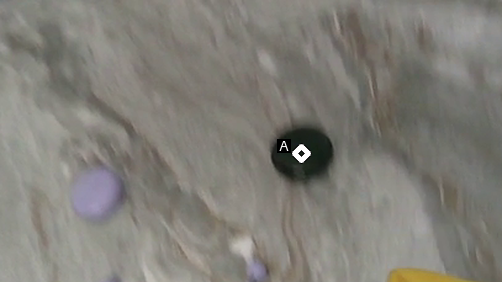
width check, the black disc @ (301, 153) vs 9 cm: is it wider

no

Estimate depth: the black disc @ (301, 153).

37.5 cm

